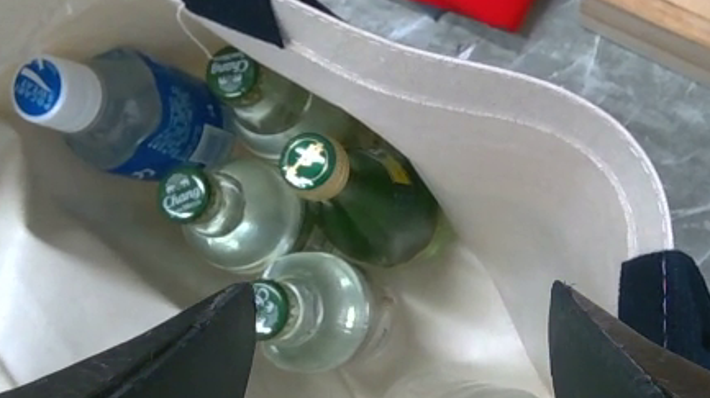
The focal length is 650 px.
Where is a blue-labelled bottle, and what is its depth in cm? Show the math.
Pixel: (140, 118)
Edge pixels: (22, 68), (226, 157)
Apparent span = √((226 - 22)² + (157 - 68)²) = 223 px
True span ≈ 10.7 cm
Depth = focal length × true span / apparent span = 650 × 10.7 / 223 = 31.2 cm
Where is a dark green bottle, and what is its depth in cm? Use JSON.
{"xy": [377, 212], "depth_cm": 33.4}
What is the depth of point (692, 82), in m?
0.432
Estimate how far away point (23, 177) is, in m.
0.292
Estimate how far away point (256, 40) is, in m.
0.223
